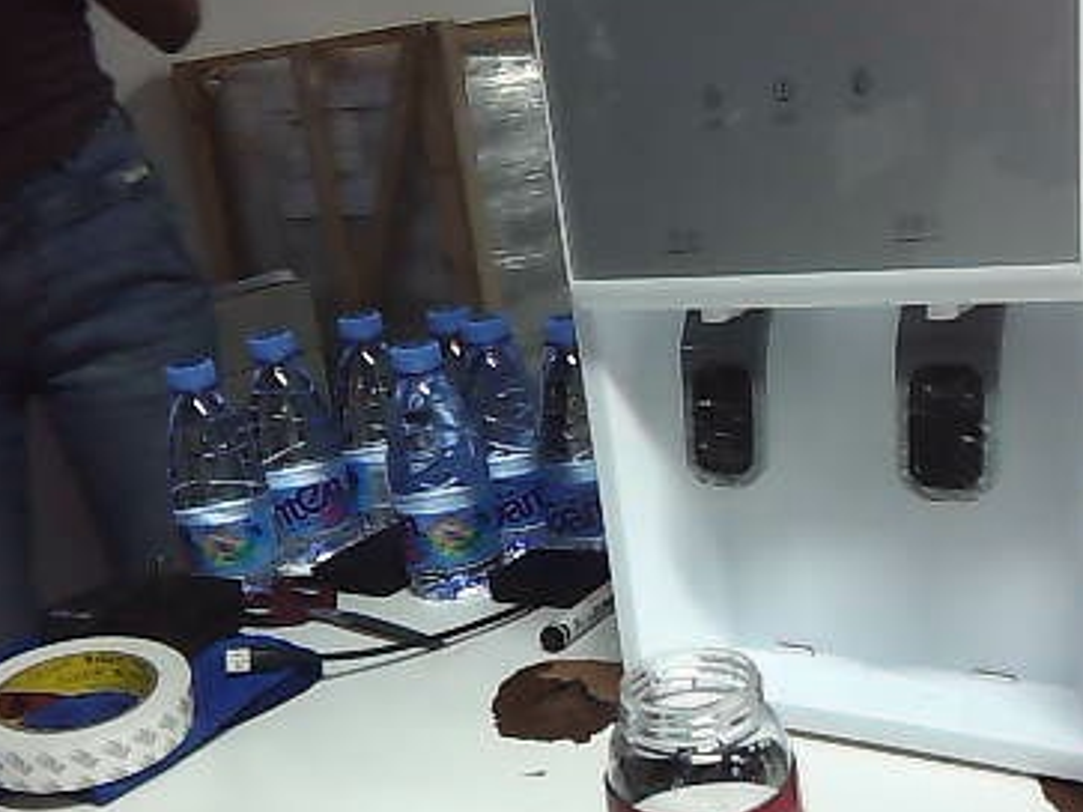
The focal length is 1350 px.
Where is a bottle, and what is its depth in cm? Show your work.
Pixel: (293, 434)
Edges: (277, 331), (321, 560)
Apparent span = √((321 - 277)² + (560 - 331)²) = 233 px
Real span ≈ 16.7 cm
Depth = focal length · real span / apparent span = 1350 · 16.7 / 233 = 96.8 cm
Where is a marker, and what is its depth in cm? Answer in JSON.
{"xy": [559, 628], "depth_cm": 79.2}
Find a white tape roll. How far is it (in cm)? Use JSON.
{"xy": [16, 756], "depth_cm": 66.7}
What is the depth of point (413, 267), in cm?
261.5
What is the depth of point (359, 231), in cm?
265.0
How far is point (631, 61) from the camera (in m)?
0.55
